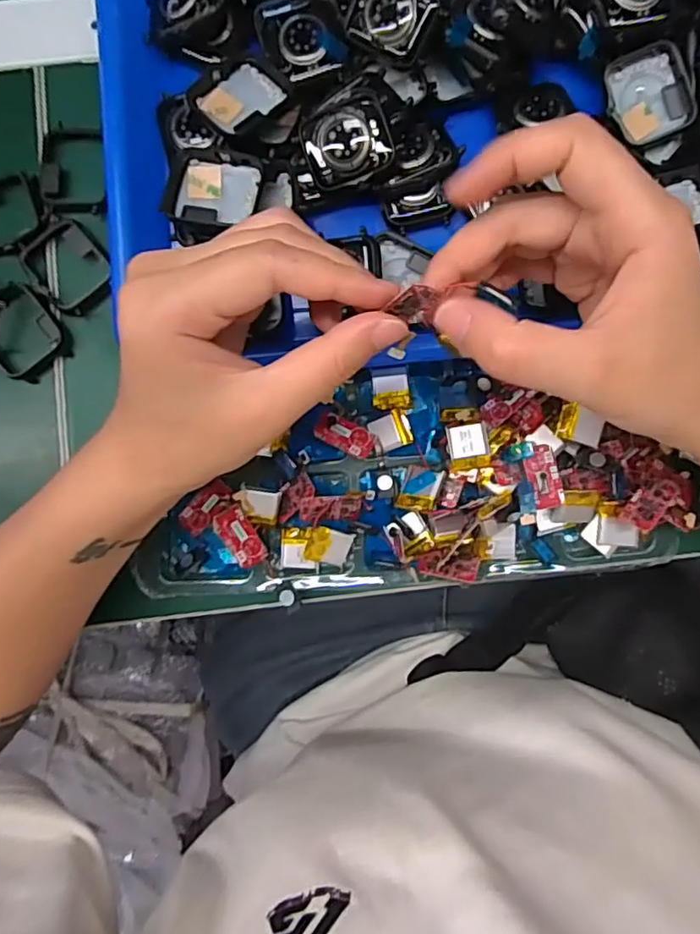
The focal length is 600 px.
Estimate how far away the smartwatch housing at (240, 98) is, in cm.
27.6
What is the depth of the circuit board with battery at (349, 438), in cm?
28.9
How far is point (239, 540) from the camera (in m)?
0.282
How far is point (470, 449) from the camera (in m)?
0.278
